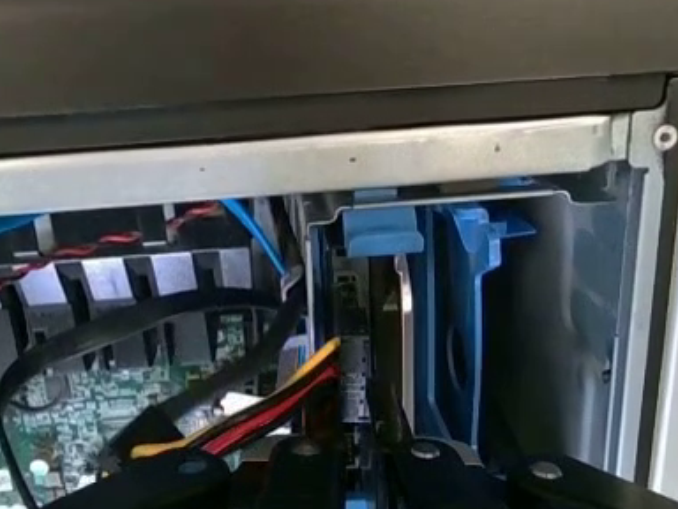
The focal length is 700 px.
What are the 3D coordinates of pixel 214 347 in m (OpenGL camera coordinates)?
(-0.042, -0.031, -0.232)

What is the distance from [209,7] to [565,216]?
115mm

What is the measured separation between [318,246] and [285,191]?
26mm

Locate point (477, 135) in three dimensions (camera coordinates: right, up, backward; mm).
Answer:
(27, 23, -135)

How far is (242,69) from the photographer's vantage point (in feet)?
0.405

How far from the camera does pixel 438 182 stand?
151mm

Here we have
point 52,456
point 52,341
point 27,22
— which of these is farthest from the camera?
point 52,456

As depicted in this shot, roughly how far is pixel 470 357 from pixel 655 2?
0.106 m

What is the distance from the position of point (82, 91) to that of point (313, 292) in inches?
2.87

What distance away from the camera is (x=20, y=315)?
0.716ft

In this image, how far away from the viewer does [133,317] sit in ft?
0.602

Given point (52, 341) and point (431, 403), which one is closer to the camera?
point (52, 341)

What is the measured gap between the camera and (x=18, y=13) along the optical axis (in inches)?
4.57

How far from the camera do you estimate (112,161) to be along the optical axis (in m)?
0.128

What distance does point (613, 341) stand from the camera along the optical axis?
171 mm

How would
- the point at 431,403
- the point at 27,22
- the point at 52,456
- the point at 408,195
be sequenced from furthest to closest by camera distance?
the point at 52,456
the point at 431,403
the point at 408,195
the point at 27,22

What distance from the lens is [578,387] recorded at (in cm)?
19.5

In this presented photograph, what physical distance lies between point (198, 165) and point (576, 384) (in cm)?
12.4

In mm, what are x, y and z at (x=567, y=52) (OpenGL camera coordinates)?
(43, 38, -130)

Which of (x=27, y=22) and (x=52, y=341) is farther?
(x=52, y=341)

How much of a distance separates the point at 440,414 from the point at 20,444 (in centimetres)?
21.2

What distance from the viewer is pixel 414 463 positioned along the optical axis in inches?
4.33

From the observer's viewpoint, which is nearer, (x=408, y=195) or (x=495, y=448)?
(x=408, y=195)
